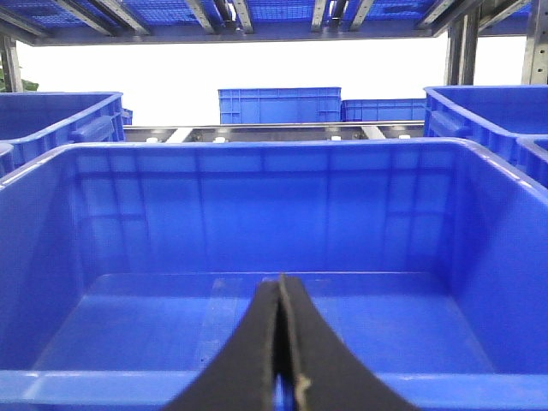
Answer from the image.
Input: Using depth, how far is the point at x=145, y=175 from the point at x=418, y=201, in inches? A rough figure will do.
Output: approx. 12 inches
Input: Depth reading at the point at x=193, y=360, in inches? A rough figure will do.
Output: approx. 15 inches
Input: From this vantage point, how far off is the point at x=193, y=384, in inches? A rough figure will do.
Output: approx. 3 inches
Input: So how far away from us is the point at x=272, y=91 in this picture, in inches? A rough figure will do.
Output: approx. 60 inches
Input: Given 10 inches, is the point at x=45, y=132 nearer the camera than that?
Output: no
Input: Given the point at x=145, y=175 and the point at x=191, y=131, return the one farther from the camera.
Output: the point at x=191, y=131
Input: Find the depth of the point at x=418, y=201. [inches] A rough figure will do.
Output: approx. 18 inches
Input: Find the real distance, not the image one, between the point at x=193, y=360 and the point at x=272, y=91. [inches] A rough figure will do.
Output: approx. 49 inches
